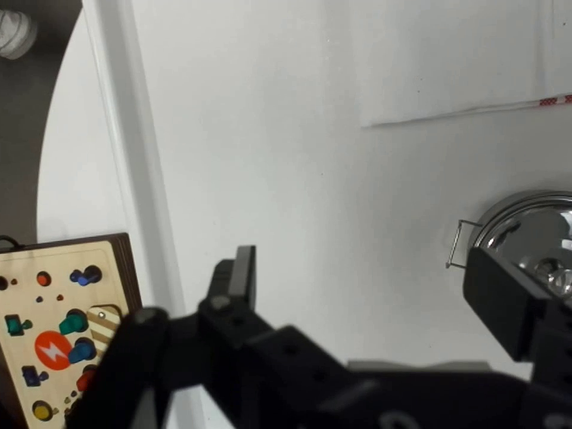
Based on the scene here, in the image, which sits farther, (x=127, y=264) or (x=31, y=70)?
(x=31, y=70)

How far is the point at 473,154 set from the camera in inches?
11.95

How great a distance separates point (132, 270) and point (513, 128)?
32.1 centimetres

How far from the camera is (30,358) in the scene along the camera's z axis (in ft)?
1.410

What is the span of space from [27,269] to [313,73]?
31.0 centimetres

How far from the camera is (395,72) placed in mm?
286

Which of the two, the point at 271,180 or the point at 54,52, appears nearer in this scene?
the point at 271,180

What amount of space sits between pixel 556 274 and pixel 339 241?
14.6 cm

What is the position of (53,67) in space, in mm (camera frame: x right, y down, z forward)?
(-611, -386, 1139)

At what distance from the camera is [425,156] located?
1.024 feet

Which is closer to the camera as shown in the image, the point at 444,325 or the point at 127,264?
the point at 444,325

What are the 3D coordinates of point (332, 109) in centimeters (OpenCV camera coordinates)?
(3.4, -7.6, 32.0)

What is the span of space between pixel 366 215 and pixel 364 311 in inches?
3.12

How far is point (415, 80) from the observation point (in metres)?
0.283

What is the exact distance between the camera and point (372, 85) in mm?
291

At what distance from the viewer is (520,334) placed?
132mm

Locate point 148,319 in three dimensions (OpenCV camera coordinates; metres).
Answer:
(-0.034, 0.026, 0.107)

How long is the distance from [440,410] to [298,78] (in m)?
0.272

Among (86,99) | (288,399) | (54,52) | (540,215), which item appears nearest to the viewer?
(288,399)

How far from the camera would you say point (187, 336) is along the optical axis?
11.1 cm

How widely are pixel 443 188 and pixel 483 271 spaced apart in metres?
0.172

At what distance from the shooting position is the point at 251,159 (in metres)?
0.345

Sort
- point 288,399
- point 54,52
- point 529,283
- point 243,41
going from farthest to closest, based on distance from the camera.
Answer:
point 54,52, point 243,41, point 529,283, point 288,399
